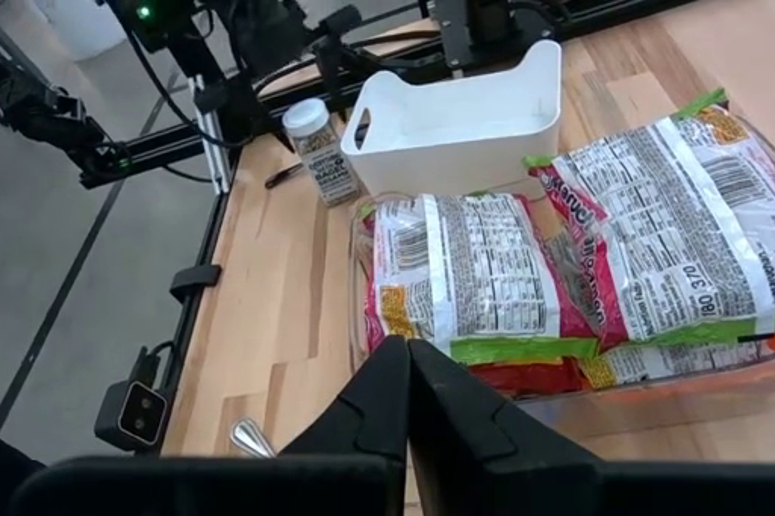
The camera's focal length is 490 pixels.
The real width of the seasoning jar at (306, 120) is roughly 38 mm.
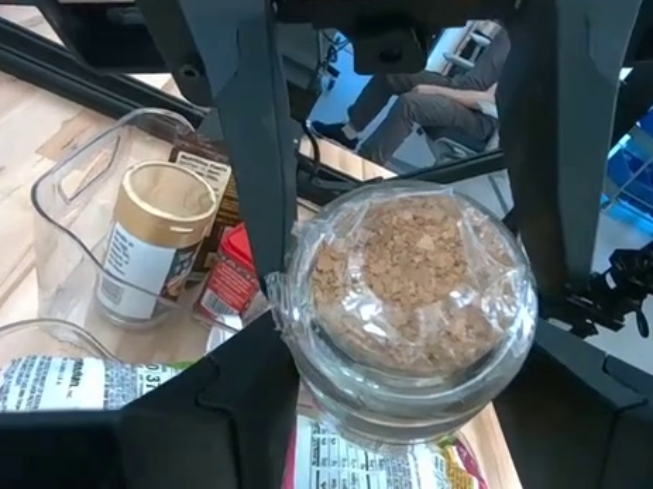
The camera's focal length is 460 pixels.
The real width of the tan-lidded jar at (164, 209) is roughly 53 mm.
